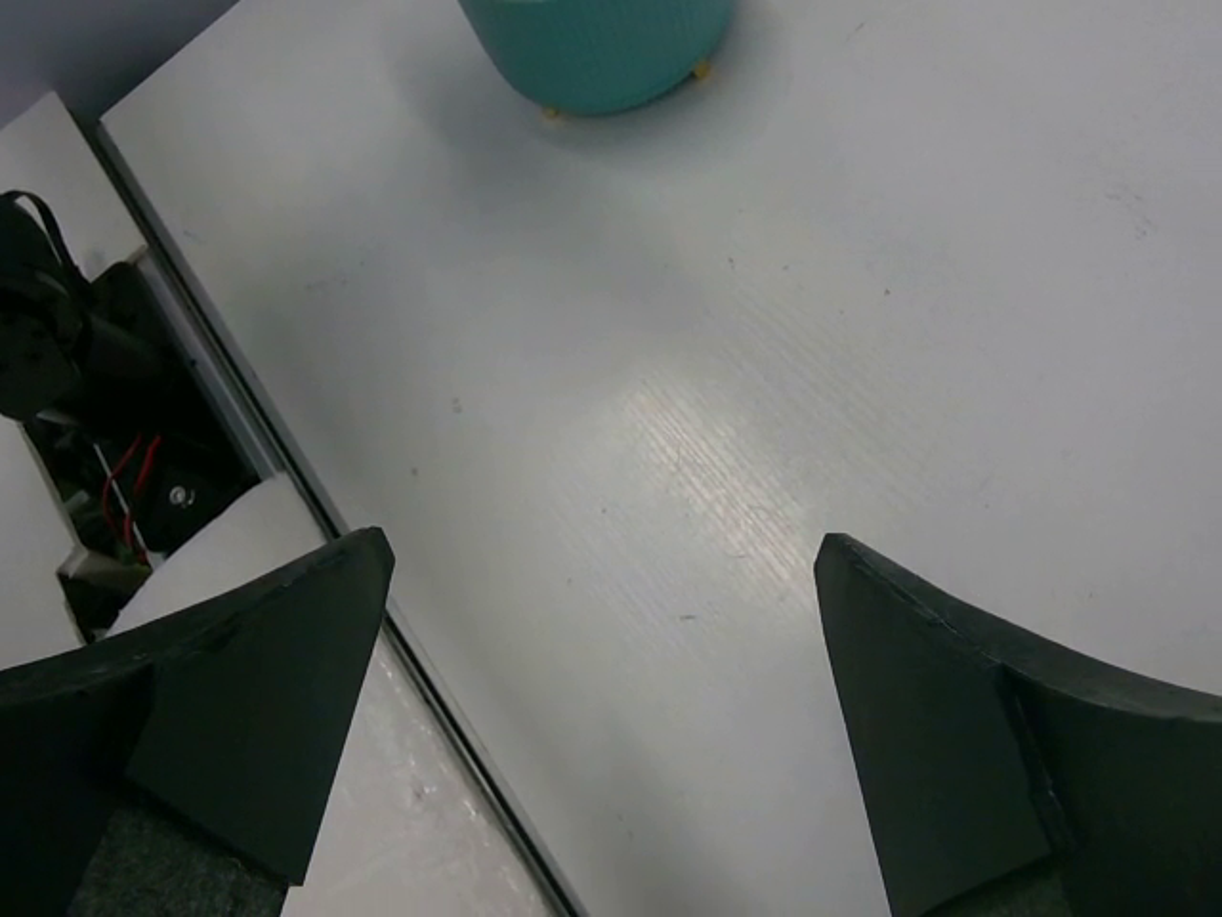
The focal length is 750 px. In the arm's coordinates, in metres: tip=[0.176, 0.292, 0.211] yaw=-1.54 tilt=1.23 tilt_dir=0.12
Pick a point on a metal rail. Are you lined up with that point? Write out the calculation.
Metal rail: at (237, 402)
Going straight down, the gripper lands at: (731, 646)
Offset right in the picture ≈ -0.275 m
Offset up in the picture ≈ 0.141 m
Picture right, in the arm's axes = (cos(yaw), sin(yaw)) = (cos(-1.54), sin(-1.54)) = (0.031, -1.000)
Picture up, in the arm's axes = (-sin(yaw), cos(yaw)) = (1.000, 0.031)
Move = offset right × picture right + offset up × picture up = -0.275 × (0.031, -1.000) + 0.141 × (1.000, 0.031) = (0.132, 0.279) m
Goal = tip + move = (0.176, 0.292) + (0.132, 0.279) = (0.308, 0.571) m
Length of the move = √(0.132² + 0.279²) = 0.309 m
Lined up (within 0.02 m)? 0.309 ≥ 0.02, so no
